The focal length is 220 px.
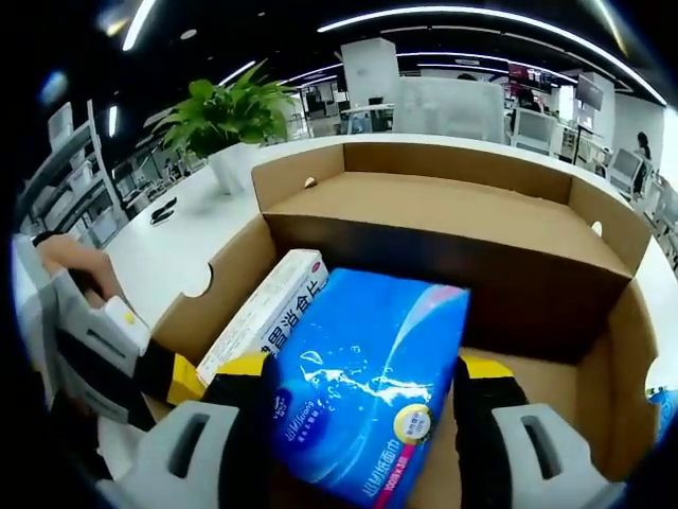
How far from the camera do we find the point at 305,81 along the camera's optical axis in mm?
4486

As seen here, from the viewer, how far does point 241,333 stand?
0.12 m

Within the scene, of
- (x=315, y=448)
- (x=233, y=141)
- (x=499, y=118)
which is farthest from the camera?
(x=499, y=118)

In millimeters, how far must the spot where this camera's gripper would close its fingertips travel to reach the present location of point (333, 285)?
50

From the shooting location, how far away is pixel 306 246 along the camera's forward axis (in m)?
0.17

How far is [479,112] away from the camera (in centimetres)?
61.0

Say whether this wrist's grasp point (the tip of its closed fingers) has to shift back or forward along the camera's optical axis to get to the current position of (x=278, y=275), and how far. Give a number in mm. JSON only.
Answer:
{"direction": "forward", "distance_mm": 21}

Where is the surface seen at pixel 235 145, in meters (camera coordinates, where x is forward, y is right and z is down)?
(0.437, -0.292, -0.279)

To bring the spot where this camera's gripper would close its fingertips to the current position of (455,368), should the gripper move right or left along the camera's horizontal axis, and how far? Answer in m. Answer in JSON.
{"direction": "right", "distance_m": 0.040}

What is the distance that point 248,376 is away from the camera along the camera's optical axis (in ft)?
0.25

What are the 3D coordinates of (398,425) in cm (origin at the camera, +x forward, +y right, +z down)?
(7.4, 1.8, 7.0)

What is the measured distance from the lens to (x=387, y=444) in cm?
6.8

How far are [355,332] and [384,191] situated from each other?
125 millimetres

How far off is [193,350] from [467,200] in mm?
240

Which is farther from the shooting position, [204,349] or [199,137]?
[199,137]

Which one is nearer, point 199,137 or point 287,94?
point 199,137

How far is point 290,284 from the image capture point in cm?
14.0

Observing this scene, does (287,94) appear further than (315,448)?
Yes

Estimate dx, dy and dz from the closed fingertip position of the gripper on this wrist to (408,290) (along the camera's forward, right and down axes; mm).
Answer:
(3, 21, -37)

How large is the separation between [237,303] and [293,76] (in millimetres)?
6780

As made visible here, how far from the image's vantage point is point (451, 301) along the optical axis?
0.390 feet

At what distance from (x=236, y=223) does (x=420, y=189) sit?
13.30 inches

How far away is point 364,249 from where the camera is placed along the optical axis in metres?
0.14

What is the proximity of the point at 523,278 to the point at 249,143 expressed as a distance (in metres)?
0.56

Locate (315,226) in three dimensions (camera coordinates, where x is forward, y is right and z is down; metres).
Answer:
(0.153, -0.028, -0.023)

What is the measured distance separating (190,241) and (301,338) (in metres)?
0.41

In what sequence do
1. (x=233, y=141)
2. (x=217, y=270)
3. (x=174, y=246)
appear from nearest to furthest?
(x=217, y=270) → (x=174, y=246) → (x=233, y=141)
